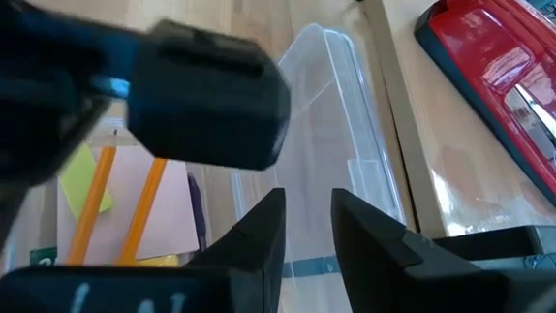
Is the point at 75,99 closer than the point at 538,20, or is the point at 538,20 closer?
the point at 75,99

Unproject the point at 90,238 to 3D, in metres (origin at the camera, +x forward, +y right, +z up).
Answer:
(0.188, -0.114, -0.050)

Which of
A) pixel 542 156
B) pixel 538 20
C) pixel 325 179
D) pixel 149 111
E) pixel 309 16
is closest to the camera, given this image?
pixel 149 111

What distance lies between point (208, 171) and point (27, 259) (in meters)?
0.123

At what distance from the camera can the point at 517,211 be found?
197 mm

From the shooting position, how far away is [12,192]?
0.081 metres

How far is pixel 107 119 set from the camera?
0.218 m

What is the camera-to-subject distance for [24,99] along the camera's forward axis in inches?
2.73

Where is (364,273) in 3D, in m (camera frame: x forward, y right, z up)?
(0.073, 0.020, -0.027)

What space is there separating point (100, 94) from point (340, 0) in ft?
1.515

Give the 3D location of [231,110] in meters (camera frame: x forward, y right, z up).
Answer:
(0.068, -0.010, 0.010)

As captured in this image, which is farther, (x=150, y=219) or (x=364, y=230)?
(x=150, y=219)

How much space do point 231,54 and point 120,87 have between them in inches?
1.15

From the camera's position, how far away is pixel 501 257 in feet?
0.403

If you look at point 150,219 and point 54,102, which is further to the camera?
point 150,219

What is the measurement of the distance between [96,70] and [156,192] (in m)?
0.158

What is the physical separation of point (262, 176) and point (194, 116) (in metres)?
0.211

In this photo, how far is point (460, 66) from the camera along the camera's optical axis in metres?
0.199

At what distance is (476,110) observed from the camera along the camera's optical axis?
215 millimetres

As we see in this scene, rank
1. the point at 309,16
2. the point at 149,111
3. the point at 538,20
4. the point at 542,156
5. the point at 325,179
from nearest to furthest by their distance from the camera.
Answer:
the point at 149,111
the point at 538,20
the point at 542,156
the point at 325,179
the point at 309,16

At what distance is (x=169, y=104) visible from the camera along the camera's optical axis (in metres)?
0.067

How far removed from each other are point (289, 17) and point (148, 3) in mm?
169

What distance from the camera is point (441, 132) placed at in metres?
0.179
